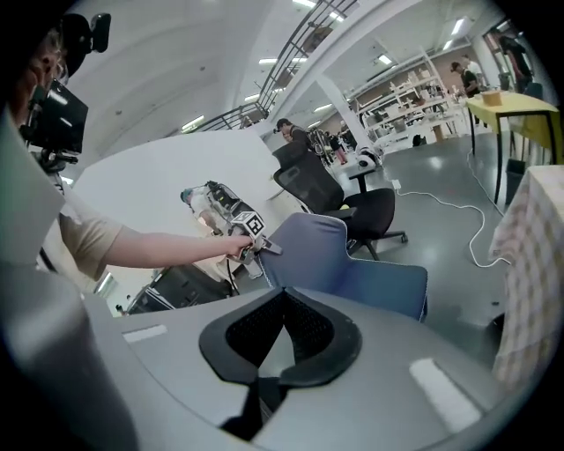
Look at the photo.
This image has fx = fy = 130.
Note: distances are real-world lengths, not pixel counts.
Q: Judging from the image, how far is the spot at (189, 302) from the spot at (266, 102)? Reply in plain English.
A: The Euclidean distance from the spot at (189, 302) to the spot at (266, 102) measures 19.7 ft.
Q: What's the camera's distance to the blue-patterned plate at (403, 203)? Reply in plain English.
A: This photo doesn't show any blue-patterned plate.
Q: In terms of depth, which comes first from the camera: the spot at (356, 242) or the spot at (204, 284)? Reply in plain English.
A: From the camera's viewpoint, the closer of the spot at (356, 242) and the spot at (204, 284) is the spot at (356, 242).
